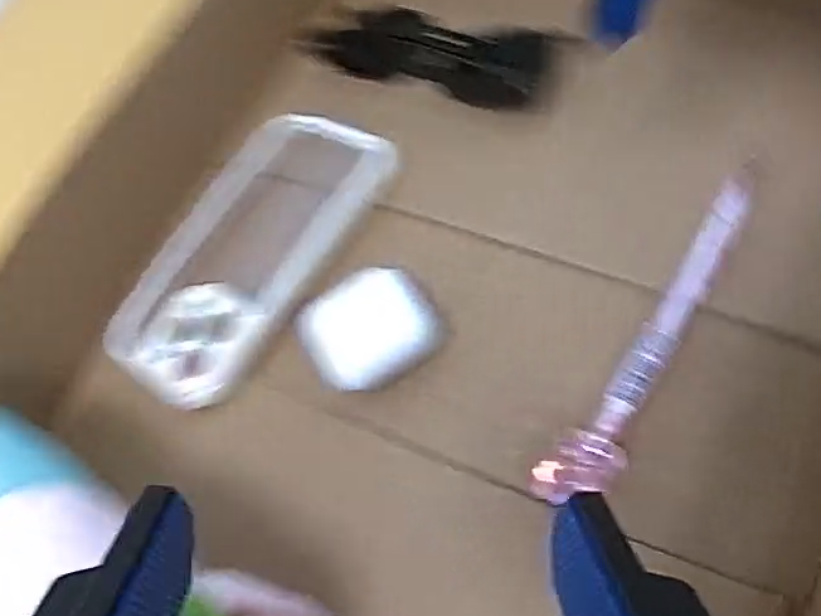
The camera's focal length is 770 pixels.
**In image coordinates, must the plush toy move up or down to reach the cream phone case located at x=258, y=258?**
up

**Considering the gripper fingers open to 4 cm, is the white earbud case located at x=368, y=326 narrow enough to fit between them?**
no

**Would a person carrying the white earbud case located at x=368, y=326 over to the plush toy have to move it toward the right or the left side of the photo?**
left

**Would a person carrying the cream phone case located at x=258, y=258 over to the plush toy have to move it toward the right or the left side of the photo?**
left

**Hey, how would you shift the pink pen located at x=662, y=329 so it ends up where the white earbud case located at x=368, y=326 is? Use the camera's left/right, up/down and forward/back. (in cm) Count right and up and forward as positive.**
(-10.8, +0.0, +3.2)

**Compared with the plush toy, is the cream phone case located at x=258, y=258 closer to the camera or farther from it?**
farther

